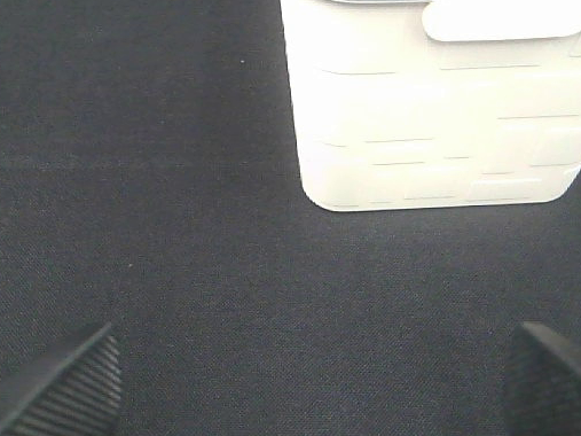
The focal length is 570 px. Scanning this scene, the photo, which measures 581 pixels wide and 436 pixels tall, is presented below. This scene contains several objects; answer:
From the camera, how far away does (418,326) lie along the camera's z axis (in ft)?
1.260

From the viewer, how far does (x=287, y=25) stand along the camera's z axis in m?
0.332

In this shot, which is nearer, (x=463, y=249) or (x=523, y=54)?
(x=523, y=54)

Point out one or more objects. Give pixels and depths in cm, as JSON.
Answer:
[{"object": "white basket", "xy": [450, 110], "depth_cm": 35.6}]

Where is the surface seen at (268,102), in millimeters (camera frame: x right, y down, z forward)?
(-20, -106, 528)

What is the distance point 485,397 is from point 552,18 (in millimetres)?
222

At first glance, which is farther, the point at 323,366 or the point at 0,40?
the point at 0,40

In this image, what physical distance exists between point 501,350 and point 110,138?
35.7 cm

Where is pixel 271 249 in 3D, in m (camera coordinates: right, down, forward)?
(-0.014, 0.023, 0.427)

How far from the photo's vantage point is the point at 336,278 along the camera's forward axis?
41.0cm

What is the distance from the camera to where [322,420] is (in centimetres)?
34.9

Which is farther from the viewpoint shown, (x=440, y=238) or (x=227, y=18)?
(x=227, y=18)

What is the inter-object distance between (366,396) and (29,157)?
0.340 meters

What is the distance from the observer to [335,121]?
0.362 metres

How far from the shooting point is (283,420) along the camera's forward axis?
35.0cm

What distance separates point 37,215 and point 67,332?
0.111m

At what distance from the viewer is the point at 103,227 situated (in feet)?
1.460

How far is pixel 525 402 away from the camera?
0.106 meters
